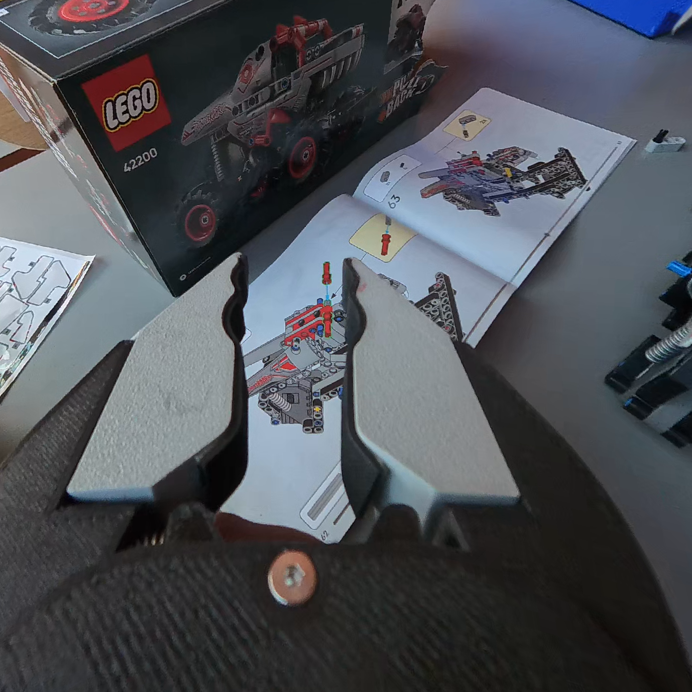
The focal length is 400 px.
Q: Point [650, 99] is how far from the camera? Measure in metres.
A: 0.351 m
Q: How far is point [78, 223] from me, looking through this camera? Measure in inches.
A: 10.6 in
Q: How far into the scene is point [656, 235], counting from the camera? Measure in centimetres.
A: 28.3 cm
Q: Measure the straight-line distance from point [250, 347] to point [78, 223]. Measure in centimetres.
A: 17.7 cm
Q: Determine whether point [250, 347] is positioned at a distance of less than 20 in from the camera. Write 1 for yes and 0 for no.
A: 1
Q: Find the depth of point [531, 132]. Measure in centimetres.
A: 32.8 cm
